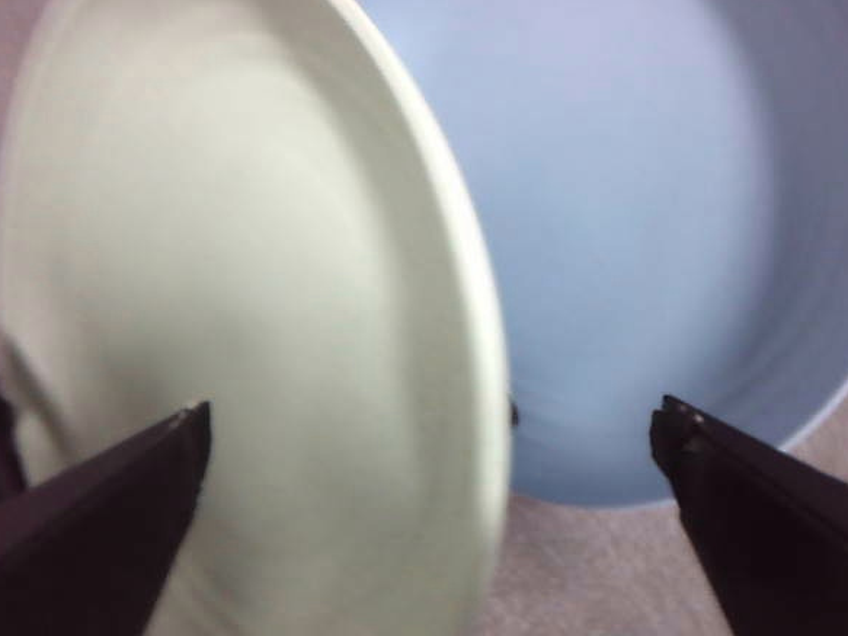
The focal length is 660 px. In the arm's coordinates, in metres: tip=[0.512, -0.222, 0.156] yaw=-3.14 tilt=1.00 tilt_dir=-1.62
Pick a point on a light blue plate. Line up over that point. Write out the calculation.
Light blue plate: pixel (662, 108)
Where the gripper would land: (433, 483)
Gap right in the picture ≈ 0.066 m
Gap up in the picture ≈ 0.109 m
Picture right, in the arm's axes = (cos(yaw), sin(yaw)) = (cos(-3.14), sin(-3.14)) = (-1.000, -0.002)
Picture up, in the arm's axes = (-sin(yaw), cos(yaw)) = (0.002, -1.000)
Move = gap right × picture right + gap up × picture up = 0.066 × (-1.000, -0.002) + 0.109 × (0.002, -1.000) = (-0.066, -0.109) m
Goal = tip + move = (0.512, -0.222) + (-0.066, -0.109) = (0.446, -0.331) m
Length of the move = √((-0.066)² + (-0.109)²) = 0.127 m
Lined up already (within 0.02 m)? 0.127 ≥ 0.02, so no
